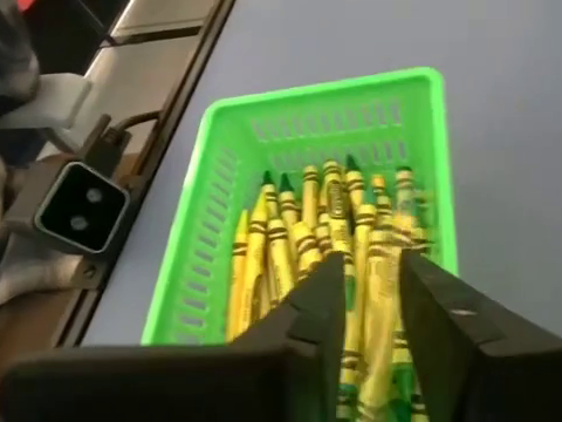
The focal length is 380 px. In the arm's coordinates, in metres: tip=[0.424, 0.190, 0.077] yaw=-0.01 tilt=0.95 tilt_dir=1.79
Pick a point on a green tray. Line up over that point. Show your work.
Green tray: at (225, 152)
Spot straight below the gripper: (398, 318)
Gap right in the image ≈ -0.075 m
Gap up in the image ≈ 0.081 m
Image right, in the arm's axes = (cos(yaw), sin(yaw)) = (cos(-0.01), sin(-0.01)) = (1.000, -0.010)
Image up, in the arm's axes = (-sin(yaw), cos(yaw)) = (0.010, 1.000)
Move = gap right × image right + gap up × image up = -0.075 × (1.000, -0.010) + 0.081 × (0.010, 1.000) = (-0.074, 0.082) m
New position = tip + move = (0.424, 0.190) + (-0.074, 0.082) = (0.350, 0.272) m
Length of the move = √((-0.074)² + 0.082²) = 0.110 m
Lined up to begin with (within 0.02 m)? 0.110 ≥ 0.02, so no
